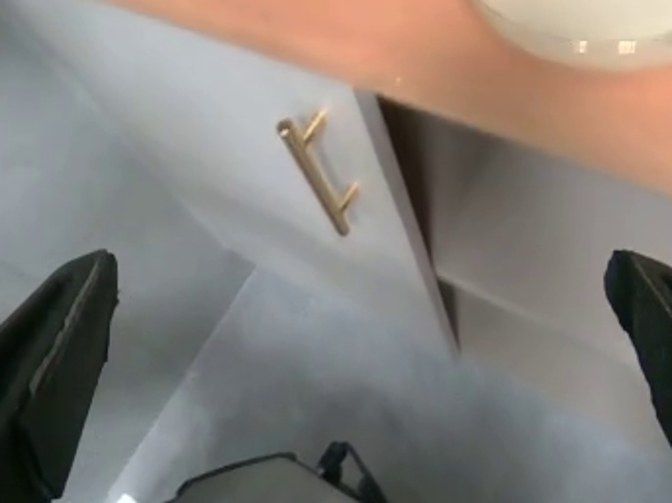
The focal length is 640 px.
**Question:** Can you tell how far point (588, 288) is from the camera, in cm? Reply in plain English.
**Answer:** From the viewpoint of this photo, point (588, 288) is 60 cm away.

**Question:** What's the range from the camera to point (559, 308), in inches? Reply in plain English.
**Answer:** From the lens, point (559, 308) is about 23 in away.

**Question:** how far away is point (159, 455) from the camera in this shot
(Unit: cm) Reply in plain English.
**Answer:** In this image, the depth of point (159, 455) is roughly 107 cm.

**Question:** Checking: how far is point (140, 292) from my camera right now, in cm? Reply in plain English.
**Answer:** In this image, the depth of point (140, 292) is roughly 90 cm.

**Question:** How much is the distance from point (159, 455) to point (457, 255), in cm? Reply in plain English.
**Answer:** Point (159, 455) and point (457, 255) sit about 69 cm from each other.

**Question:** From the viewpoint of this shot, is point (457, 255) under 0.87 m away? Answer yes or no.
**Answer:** yes

